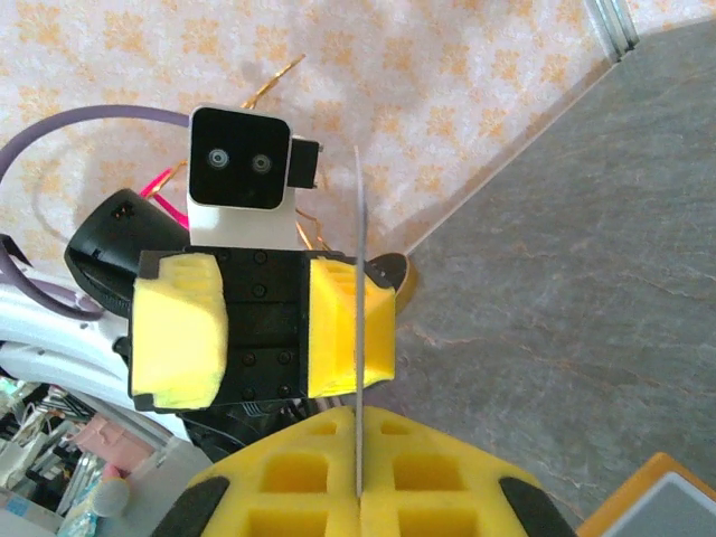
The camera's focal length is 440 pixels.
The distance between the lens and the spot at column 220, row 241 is 20.4 centimeters.
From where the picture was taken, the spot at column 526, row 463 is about 31.6 centimeters away.
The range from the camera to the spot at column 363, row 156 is 69.5 centimeters.
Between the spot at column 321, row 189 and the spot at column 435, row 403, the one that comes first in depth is the spot at column 435, row 403.
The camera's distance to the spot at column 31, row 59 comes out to 53.6 centimeters.
